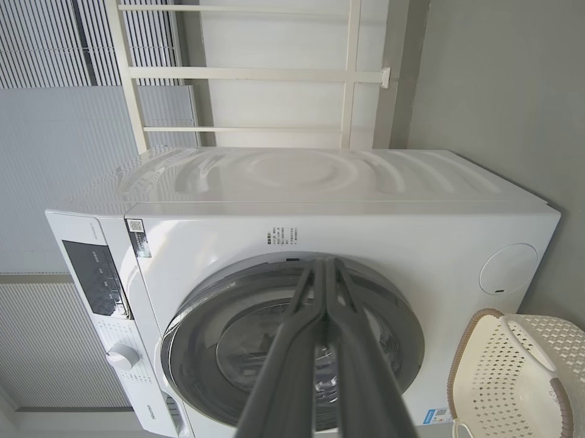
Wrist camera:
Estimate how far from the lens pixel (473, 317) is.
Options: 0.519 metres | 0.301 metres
0.519 metres
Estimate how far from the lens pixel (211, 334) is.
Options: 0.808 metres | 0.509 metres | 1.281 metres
0.509 metres
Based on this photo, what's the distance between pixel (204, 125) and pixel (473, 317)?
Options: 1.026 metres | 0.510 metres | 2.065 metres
1.026 metres
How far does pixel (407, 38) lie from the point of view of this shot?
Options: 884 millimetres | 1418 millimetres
884 millimetres
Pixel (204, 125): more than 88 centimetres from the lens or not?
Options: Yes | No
Yes
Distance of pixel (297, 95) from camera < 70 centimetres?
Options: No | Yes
No
